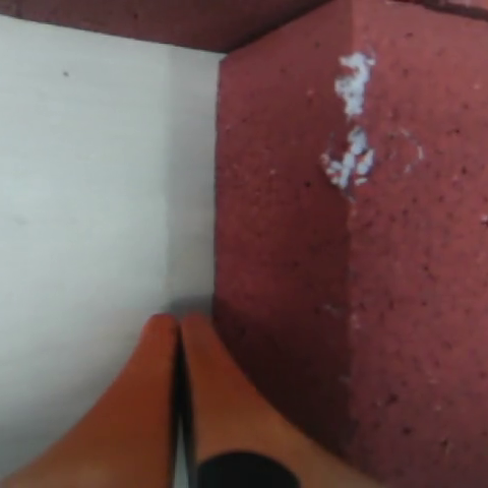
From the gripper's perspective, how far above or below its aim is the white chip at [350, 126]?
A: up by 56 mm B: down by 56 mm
A: up by 56 mm
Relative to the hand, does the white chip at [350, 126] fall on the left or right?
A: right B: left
A: right
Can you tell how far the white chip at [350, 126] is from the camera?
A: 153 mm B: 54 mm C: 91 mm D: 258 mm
C: 91 mm
